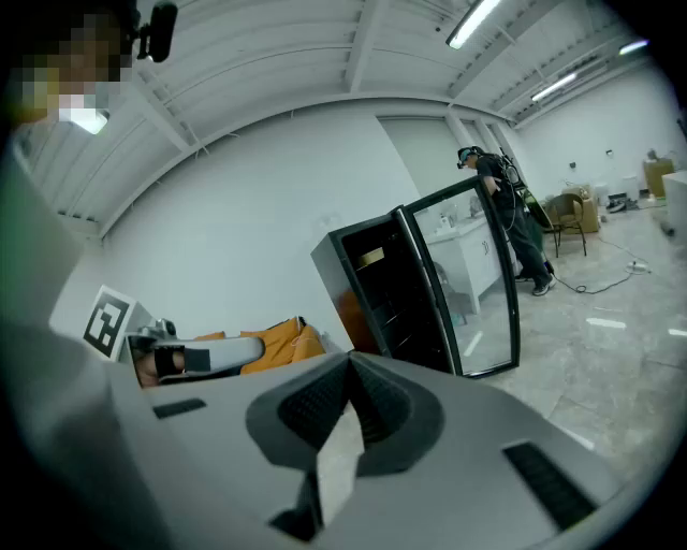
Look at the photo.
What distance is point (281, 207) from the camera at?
1.34 m
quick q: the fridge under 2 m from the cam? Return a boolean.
true
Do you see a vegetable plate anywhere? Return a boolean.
false
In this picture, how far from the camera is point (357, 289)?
0.57 m
